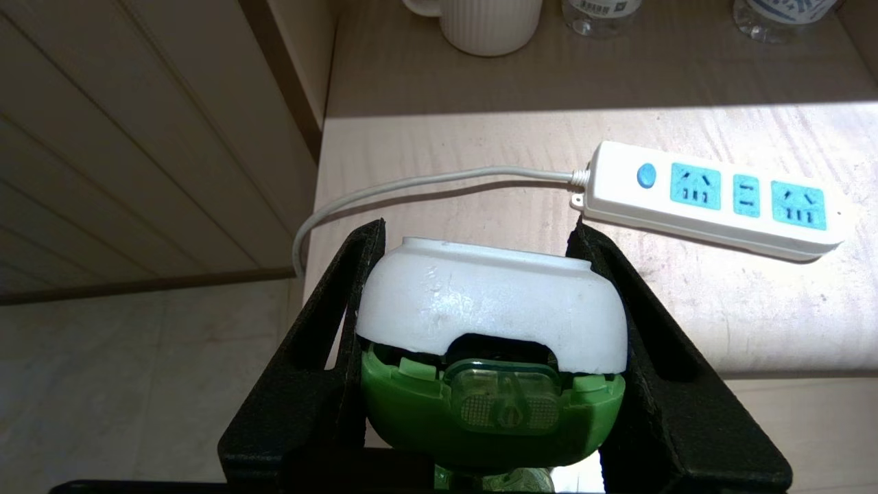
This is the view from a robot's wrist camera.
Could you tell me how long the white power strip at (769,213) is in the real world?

16.7 centimetres.

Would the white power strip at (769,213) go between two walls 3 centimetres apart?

No.

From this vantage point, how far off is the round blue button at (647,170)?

30.5 centimetres.

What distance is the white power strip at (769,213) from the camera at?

29.1 centimetres.

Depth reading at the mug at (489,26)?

36.9 centimetres.

